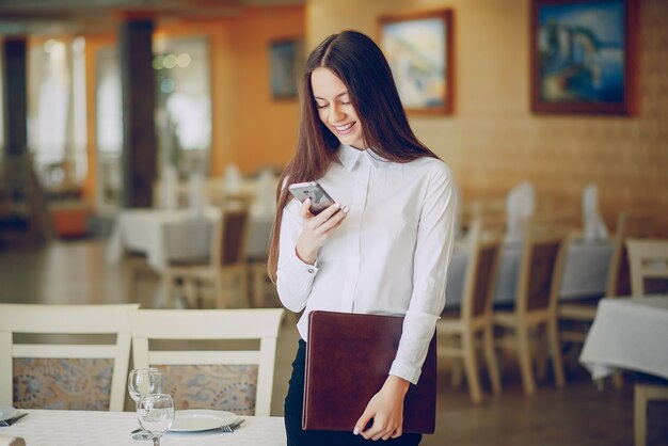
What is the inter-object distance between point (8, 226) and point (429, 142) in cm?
699

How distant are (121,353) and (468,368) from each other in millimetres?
3206

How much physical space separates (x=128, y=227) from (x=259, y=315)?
6295mm

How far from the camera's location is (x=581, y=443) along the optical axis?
5.06 m

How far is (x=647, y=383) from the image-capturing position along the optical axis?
4387 millimetres

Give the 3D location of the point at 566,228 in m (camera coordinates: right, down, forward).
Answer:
(1.39, 0.04, 6.45)

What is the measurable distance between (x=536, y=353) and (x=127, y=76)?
762 cm

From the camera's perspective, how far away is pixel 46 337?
782 cm

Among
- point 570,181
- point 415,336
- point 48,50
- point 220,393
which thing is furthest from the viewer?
point 48,50

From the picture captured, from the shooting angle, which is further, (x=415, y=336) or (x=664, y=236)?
(x=664, y=236)

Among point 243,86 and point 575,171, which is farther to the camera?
point 243,86

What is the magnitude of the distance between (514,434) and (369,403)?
10.9 ft

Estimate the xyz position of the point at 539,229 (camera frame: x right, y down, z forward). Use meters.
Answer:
(1.18, 0.04, 6.16)

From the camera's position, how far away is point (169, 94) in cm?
1719

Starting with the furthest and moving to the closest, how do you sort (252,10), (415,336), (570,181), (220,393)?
(252,10) > (570,181) > (220,393) > (415,336)

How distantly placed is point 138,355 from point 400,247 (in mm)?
1158

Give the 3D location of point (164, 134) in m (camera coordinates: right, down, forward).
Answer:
(-2.68, -1.40, 17.03)

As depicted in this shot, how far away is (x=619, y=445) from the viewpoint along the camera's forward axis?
5.00 metres

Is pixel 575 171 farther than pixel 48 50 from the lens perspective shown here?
No

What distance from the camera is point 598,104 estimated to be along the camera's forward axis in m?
8.14

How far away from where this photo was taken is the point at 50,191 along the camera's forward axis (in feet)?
54.5

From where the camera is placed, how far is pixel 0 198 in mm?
14828

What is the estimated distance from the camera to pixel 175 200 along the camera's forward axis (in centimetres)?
1041
